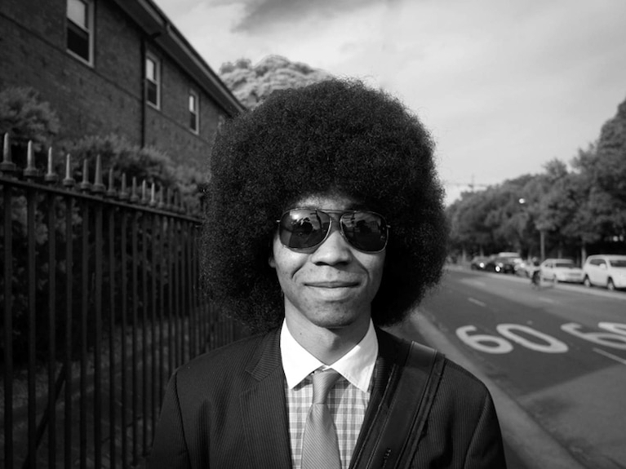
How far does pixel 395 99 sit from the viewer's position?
206 cm

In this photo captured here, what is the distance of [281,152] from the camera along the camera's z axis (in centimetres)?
189

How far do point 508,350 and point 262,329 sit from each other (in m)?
8.26

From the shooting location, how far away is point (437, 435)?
1405 millimetres

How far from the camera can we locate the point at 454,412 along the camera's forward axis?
1.45 m

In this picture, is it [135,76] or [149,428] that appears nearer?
[149,428]

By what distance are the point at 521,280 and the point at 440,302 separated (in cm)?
1718

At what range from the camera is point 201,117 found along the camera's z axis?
16891 mm

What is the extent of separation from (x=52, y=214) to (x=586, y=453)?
182 inches

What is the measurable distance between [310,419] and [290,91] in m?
1.18

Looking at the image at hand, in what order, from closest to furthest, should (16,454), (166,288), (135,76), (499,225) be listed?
(16,454) → (166,288) → (135,76) → (499,225)

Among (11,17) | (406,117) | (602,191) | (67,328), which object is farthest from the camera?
(602,191)

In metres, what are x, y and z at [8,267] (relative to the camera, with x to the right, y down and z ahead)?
(-1.27, 0.14, 2.28)

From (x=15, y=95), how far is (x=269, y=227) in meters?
4.84

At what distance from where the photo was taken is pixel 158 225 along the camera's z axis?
4345 millimetres

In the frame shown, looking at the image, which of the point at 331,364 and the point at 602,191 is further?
the point at 602,191

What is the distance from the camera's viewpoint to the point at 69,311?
271 cm

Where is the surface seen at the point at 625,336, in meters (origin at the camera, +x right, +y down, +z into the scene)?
(6.13, 2.00, 10.35)

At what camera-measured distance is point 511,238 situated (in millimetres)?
57504

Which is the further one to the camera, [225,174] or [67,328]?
[67,328]

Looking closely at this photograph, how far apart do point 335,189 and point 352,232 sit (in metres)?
0.25

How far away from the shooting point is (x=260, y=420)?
1.44m

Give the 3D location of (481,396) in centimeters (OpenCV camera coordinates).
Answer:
(47, 46, 149)
